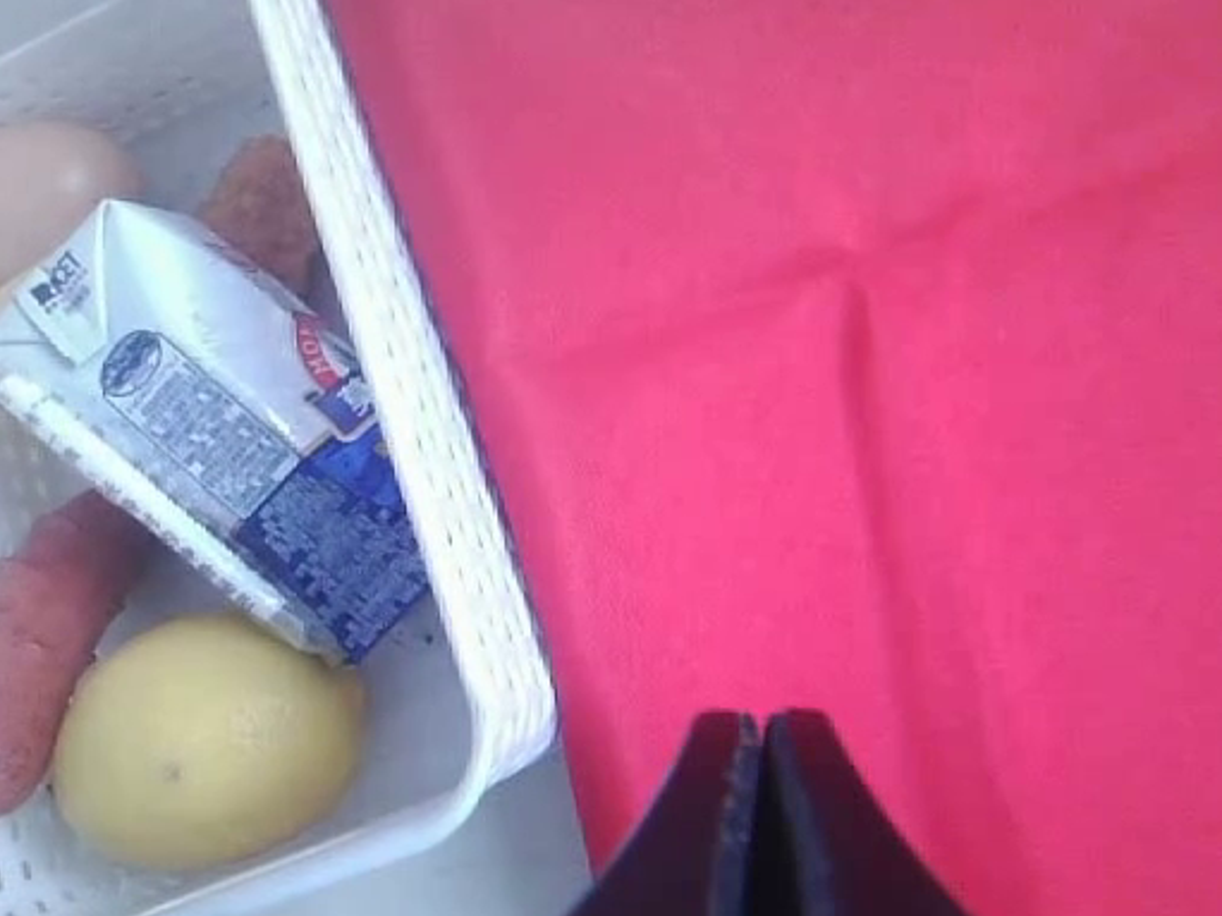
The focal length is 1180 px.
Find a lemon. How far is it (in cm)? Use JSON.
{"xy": [204, 740], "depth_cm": 24.7}
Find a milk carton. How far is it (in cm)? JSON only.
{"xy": [221, 431], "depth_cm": 24.7}
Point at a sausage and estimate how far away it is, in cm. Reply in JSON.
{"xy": [41, 637], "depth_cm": 26.6}
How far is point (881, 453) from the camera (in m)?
0.271
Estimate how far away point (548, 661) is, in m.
0.250
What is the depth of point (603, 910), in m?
0.080
